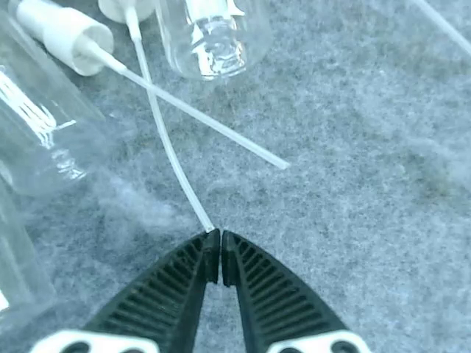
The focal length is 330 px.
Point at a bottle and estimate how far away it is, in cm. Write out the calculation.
Position in the image: (213, 38)
Opposite edges: (163, 40), (271, 40)
Apparent span = 271 - 163 = 108 px
True span ≈ 4.9 cm
Depth = focal length · true span / apparent span = 330 · 4.9 / 108 = 15.0 cm
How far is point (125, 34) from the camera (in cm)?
15.4
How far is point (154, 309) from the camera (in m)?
0.086
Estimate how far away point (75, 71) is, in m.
0.151
